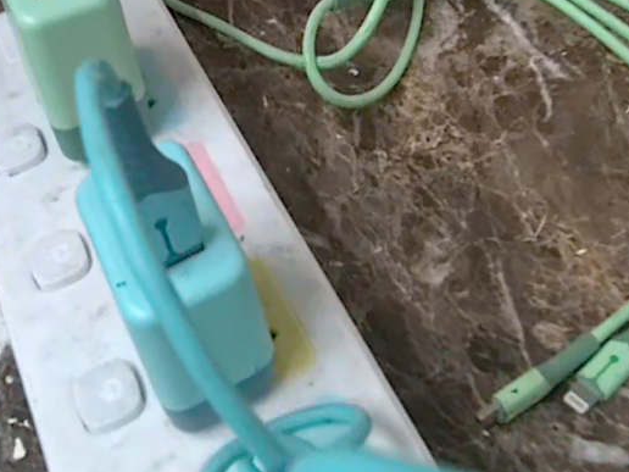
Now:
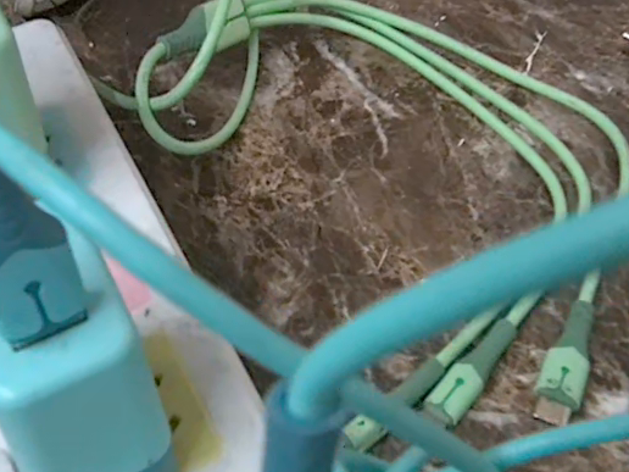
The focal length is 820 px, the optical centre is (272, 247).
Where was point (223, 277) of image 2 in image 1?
[382, 232]
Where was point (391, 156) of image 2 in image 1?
[555, 120]
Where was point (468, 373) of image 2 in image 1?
[623, 351]
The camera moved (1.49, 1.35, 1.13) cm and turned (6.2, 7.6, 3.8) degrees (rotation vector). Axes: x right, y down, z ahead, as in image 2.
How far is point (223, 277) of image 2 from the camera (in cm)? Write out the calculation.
Same point in image 1: (382, 232)
Lens distortion: small
Without the rotation = (382, 232) rotated by (-6.2, -7.6, -3.8) degrees = (274, 317)
Shift in x = 274 − 223 = 51 px
Pixels from centre = 274 − 272 = 2 px
Depth = (focal length × move right − pixels from centre × move ahead) / shift = (820 × 1.49 − 2 × 1.13) / 51 = (1221.8 − 2.26) / 51 = 1219.54 / 51 = 23.9 cm
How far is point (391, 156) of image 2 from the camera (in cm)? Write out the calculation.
Same point in image 1: (555, 120)
Lens distortion: small, but non-square pixels can throw off triangulation
Depth by eye ≈ 26.3 cm
